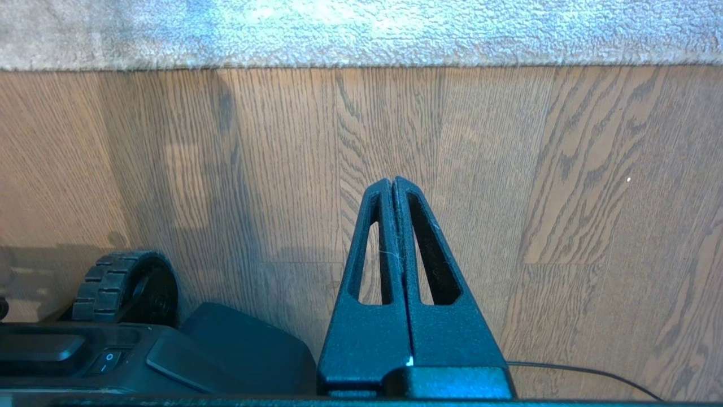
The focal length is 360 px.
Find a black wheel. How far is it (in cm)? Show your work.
Location: (129, 290)
Endpoints: (80, 285), (177, 288)
Size in the image = √((177 - 80)² + (288 - 285)²) = 97 px
Actual size ≈ 12.2 cm
Depth = focal length · actual size / size in the image = 360 · 12.2 / 97 = 45.3 cm
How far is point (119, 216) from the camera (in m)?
0.509
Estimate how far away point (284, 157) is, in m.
0.463
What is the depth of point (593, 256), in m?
0.510
